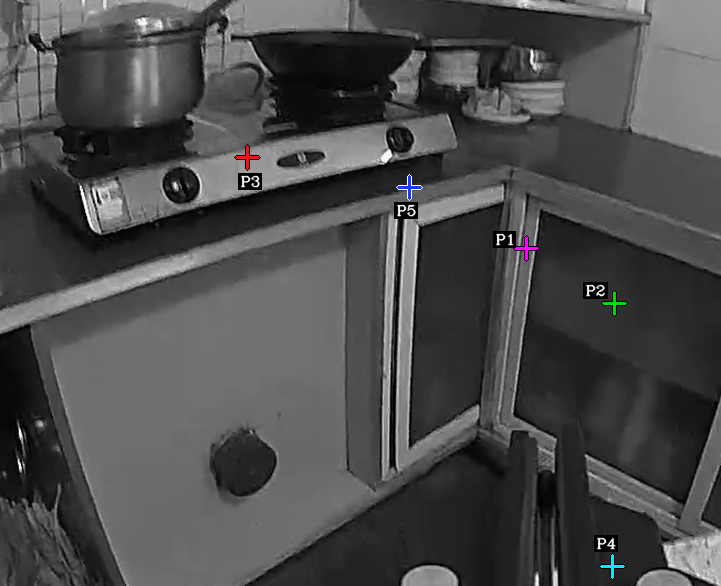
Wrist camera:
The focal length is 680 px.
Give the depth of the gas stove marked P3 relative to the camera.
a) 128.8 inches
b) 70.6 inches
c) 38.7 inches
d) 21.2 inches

c) 38.7 inches

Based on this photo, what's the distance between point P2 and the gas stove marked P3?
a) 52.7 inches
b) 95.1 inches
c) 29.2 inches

c) 29.2 inches

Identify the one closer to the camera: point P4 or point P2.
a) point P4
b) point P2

a) point P4

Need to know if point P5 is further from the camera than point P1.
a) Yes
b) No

b) No

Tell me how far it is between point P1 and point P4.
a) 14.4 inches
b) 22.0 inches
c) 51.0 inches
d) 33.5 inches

c) 51.0 inches

